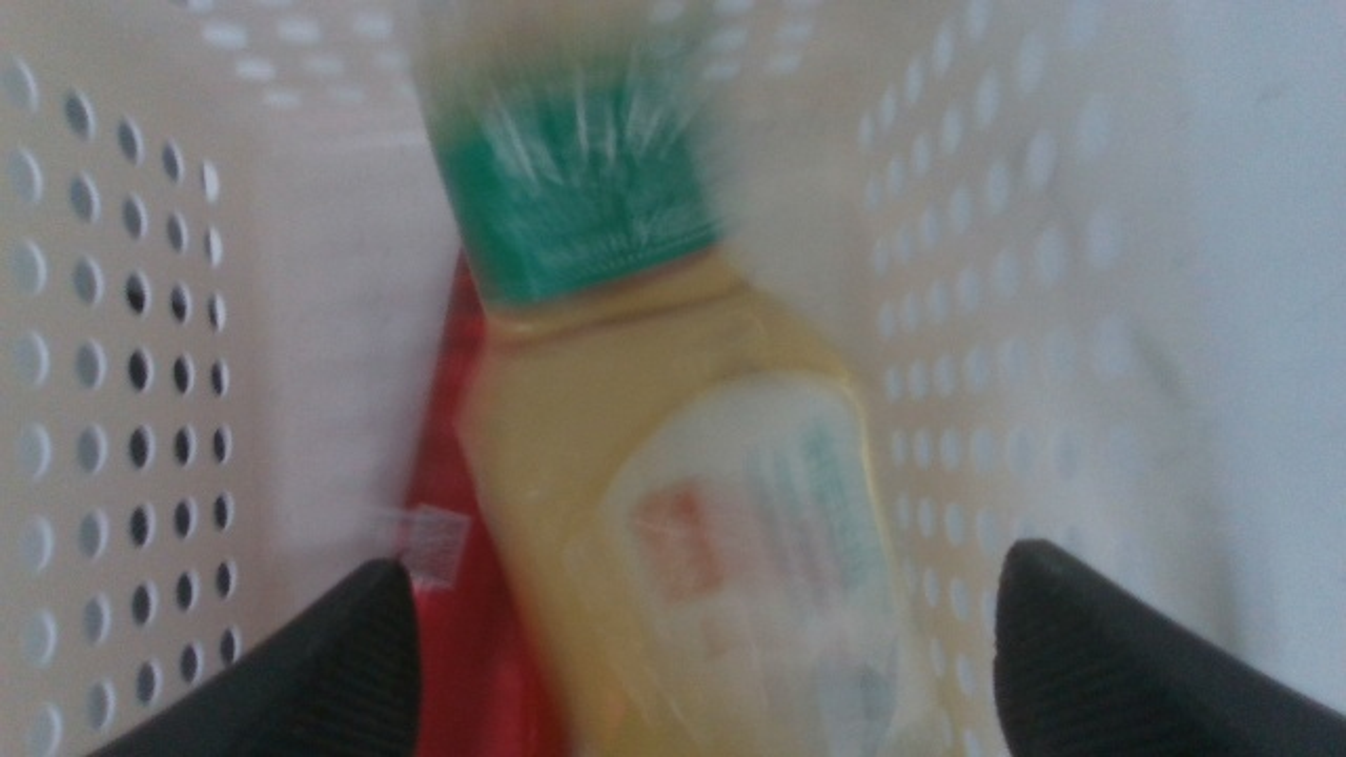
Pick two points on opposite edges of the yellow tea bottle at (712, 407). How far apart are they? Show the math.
Real span ≈ 9.5 cm
Opposite edges: (469, 454), (853, 381)
Span in the image = √((853 − 469)² + (454 − 381)²) = 391 px
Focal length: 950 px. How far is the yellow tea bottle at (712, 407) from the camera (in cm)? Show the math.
Distance = focal length × real span ÷ span in the image = 950 × 9.5 ÷ 391 = 23.1 cm
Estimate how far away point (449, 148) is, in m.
0.218
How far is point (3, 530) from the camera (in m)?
0.142
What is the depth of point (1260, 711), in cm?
7.7
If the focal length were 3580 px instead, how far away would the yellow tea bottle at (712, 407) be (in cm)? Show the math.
Distance = focal length × real span ÷ span in the image = 3580 × 9.5 ÷ 391 = 87.0 cm
